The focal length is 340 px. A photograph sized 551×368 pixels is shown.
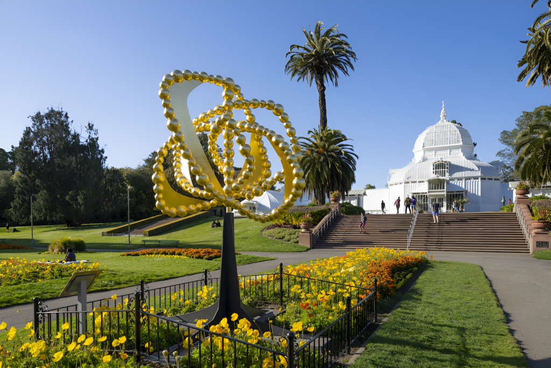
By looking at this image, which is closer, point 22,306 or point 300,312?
point 300,312

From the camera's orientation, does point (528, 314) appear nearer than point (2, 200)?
Yes

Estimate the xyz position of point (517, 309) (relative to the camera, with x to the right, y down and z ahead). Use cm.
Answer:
(588, 305, 833)

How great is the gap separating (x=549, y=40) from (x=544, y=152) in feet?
20.5

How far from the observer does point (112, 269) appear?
13.6 m

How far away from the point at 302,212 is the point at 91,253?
1685 cm

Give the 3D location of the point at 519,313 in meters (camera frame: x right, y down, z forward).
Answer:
(5.70, 3.02, 8.01)

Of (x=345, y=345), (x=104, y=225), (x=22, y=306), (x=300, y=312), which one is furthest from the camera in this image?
(x=104, y=225)

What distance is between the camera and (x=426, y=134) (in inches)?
2176

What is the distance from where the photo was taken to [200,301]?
7.98 metres

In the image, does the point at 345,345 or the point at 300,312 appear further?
the point at 300,312

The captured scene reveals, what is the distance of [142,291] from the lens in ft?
22.2

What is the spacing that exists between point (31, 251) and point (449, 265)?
26.6 metres

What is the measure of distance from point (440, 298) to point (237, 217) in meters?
45.1

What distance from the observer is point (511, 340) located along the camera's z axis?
6141 mm

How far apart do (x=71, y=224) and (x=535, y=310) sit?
185ft

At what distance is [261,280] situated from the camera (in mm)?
9273

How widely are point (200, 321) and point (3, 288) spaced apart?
8.78m

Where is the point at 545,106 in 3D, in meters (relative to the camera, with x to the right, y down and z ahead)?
(20.94, -5.96, 26.53)

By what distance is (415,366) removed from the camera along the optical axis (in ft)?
16.4

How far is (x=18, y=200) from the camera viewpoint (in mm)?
50062

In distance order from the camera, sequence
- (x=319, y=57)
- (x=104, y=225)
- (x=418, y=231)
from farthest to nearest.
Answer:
(x=104, y=225)
(x=319, y=57)
(x=418, y=231)

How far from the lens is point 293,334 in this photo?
142 inches
